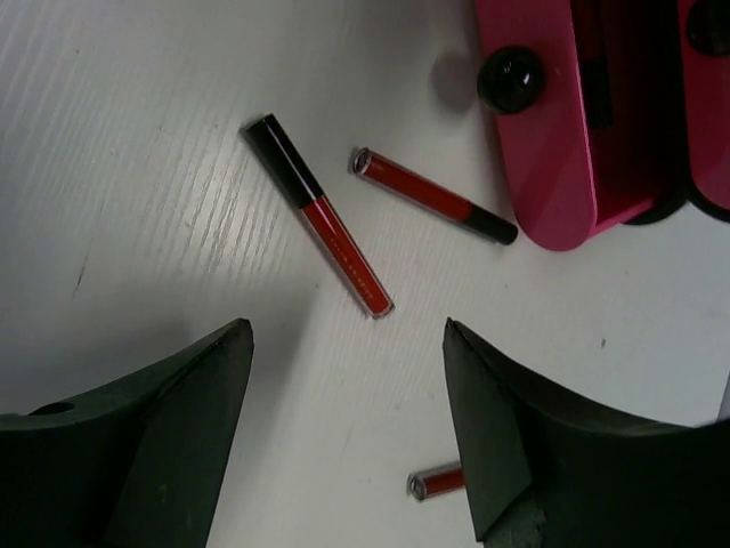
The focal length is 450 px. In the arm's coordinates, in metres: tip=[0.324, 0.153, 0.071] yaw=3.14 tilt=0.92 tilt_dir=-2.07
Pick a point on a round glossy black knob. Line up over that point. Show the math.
Round glossy black knob: pixel (510, 82)
Spot straight below the gripper: (280, 304)
Error right in the picture: about 0.094 m
Error up in the picture: about 0.100 m
Picture right, in the arm's axes = (cos(yaw), sin(yaw)) = (cos(3.14), sin(3.14)) = (-1.000, 0.002)
Picture up, in the arm's axes = (-sin(yaw), cos(yaw)) = (-0.002, -1.000)
Move = error right * picture right + error up * picture up = 0.094 * (-1.000, 0.002) + 0.100 * (-0.002, -1.000) = (-0.094, -0.100) m
Target = tip + move = (0.324, 0.153) + (-0.094, -0.100) = (0.230, 0.053) m
Distance to move = sqrt((-0.094)^2 + (-0.100)^2) = 0.137 m
Lined up before moving (within 0.02 m)? 0.137 >= 0.02, so no
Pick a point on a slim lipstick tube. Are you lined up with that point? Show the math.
Slim lipstick tube: pixel (265, 134)
Spot straight below the gripper: (280, 304)
Error right in the picture: about -0.008 m
Error up in the picture: about 0.071 m
Picture right, in the arm's axes = (cos(yaw), sin(yaw)) = (cos(3.14), sin(3.14)) = (-1.000, 0.002)
Picture up, in the arm's axes = (-sin(yaw), cos(yaw)) = (-0.002, -1.000)
Move = error right * picture right + error up * picture up = -0.008 * (-1.000, 0.002) + 0.071 * (-0.002, -1.000) = (0.008, -0.071) m
Target = tip + move = (0.324, 0.153) + (0.008, -0.071) = (0.332, 0.082) m
Distance to move = sqrt(0.008^2 + (-0.071)^2) = 0.071 m
Lined up (within 0.02 m)? 0.071 >= 0.02, so no
